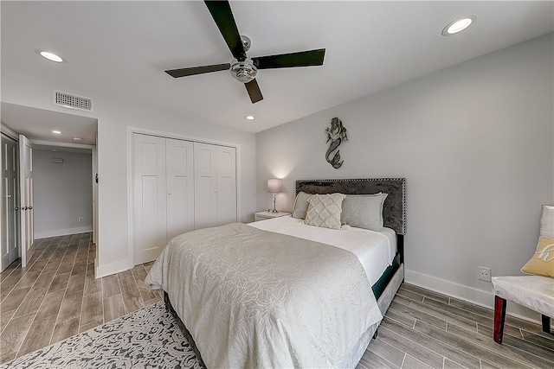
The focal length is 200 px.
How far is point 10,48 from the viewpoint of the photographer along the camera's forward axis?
1738 mm

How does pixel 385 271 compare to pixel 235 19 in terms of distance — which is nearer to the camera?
pixel 235 19

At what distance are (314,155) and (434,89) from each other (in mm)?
1724

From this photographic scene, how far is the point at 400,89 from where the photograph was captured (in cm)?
248

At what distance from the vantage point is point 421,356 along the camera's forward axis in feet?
4.69

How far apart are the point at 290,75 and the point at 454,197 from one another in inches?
86.0

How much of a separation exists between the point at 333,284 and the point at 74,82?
3.37 m

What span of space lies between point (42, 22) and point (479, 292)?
4363 millimetres

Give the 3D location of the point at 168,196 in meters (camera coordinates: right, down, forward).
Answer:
(-1.80, 0.20, 3.36)

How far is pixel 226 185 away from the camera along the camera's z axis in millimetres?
4141

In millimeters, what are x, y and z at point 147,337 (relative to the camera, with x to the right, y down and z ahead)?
(-1043, 1235, 1635)

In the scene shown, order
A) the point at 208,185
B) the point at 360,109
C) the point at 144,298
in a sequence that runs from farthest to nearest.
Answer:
the point at 208,185 → the point at 360,109 → the point at 144,298

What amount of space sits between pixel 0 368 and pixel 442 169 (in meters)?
3.99

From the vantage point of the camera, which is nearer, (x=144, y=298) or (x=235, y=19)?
(x=235, y=19)

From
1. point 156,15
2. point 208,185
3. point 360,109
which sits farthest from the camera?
point 208,185

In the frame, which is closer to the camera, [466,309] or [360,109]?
[466,309]

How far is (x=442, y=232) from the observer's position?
223cm

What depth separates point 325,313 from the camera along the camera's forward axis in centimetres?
106

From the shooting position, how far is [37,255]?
3436 millimetres

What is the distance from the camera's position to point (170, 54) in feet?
6.13

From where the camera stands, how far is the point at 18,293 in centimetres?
224

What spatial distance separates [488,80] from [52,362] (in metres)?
4.25

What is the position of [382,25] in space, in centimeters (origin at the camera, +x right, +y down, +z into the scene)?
(80, -122, 155)
